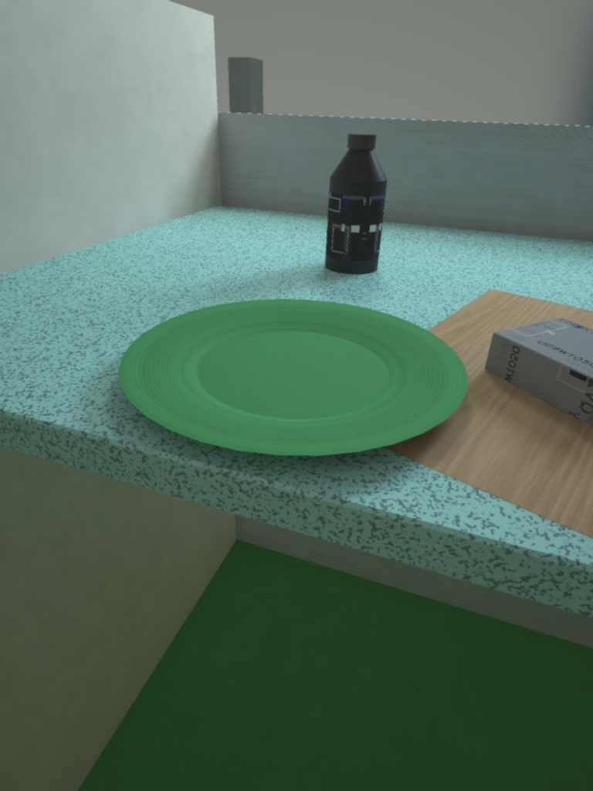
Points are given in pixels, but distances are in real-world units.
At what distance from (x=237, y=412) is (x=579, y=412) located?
209 millimetres

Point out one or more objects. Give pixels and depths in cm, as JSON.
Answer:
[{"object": "bottle", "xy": [356, 209], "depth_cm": 53.4}]

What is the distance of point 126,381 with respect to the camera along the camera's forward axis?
0.305m

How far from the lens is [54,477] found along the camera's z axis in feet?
2.192

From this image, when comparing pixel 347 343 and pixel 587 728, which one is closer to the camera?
pixel 347 343

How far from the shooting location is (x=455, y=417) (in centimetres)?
30.7

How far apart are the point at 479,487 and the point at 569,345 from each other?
0.148 metres

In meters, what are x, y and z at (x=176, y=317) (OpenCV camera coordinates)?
(-0.096, -0.062, 0.399)

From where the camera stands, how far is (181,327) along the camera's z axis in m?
0.387

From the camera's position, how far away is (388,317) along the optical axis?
414mm

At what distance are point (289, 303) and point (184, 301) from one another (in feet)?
0.352

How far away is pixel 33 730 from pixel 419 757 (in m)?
0.675

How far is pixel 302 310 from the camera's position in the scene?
1.406 feet

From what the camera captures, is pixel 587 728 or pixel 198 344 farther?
pixel 587 728

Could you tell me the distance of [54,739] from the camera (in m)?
0.781

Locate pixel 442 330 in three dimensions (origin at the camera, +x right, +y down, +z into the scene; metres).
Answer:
(0.126, -0.055, 0.429)

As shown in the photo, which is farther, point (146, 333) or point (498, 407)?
point (146, 333)

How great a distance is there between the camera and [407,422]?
0.277 m
